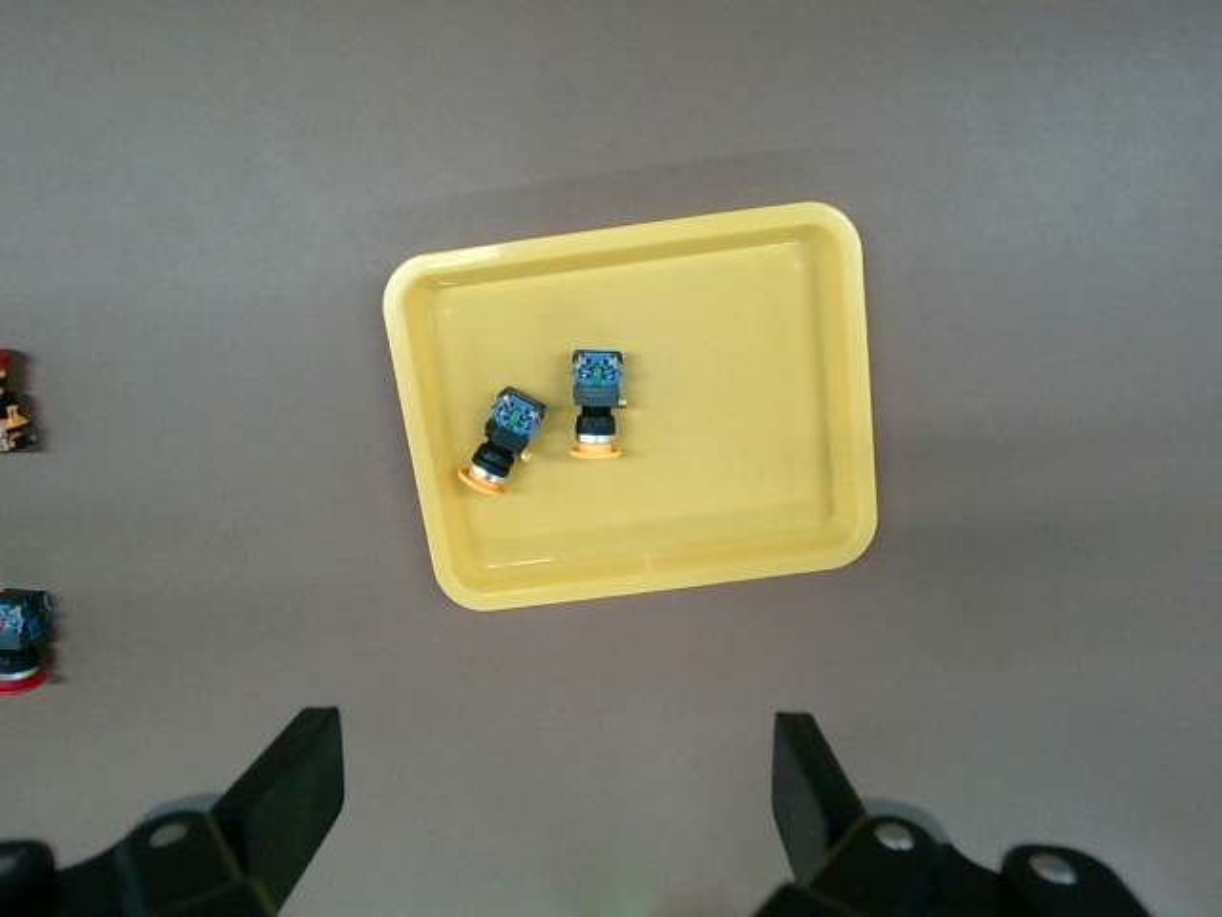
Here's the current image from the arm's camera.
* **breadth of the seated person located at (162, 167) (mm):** Seated person not visible.
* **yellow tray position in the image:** (631, 239)
